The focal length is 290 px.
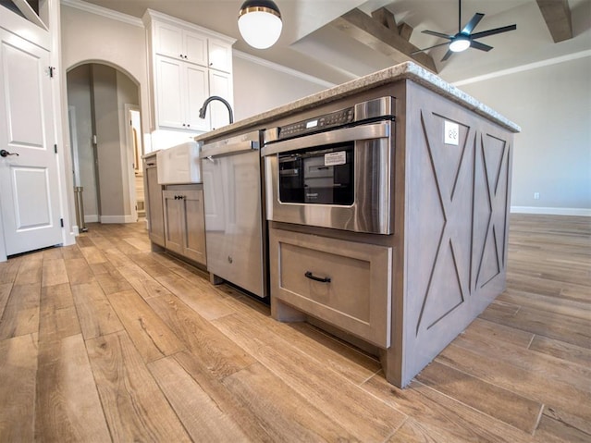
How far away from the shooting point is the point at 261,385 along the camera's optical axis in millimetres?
889

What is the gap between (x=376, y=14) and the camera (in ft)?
13.8

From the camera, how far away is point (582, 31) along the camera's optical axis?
4.58m

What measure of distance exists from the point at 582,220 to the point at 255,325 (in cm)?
603

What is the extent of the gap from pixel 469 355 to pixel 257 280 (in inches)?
36.4

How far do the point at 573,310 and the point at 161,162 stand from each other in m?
2.74

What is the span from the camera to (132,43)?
3.76m

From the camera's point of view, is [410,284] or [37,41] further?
[37,41]

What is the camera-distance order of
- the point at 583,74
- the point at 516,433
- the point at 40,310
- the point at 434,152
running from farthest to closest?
1. the point at 583,74
2. the point at 40,310
3. the point at 434,152
4. the point at 516,433

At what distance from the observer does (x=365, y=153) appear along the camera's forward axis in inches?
33.9

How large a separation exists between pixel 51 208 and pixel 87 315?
7.42 feet

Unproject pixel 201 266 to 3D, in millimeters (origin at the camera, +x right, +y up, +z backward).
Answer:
(-722, -347, -2190)

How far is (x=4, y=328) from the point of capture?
126cm

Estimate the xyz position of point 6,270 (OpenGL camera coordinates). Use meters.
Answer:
(-2.21, -0.37, -2.19)

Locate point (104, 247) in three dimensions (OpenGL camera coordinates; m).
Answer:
(-2.04, -0.28, -3.04)

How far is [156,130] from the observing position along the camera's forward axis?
3.65m

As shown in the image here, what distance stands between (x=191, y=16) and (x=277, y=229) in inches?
149

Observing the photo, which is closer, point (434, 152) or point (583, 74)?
point (434, 152)

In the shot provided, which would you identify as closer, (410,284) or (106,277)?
(410,284)

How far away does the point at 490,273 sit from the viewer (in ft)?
4.83

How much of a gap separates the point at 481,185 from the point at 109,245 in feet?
11.3

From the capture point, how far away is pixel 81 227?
4.15 meters

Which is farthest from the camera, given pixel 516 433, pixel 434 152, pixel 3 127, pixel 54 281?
pixel 3 127
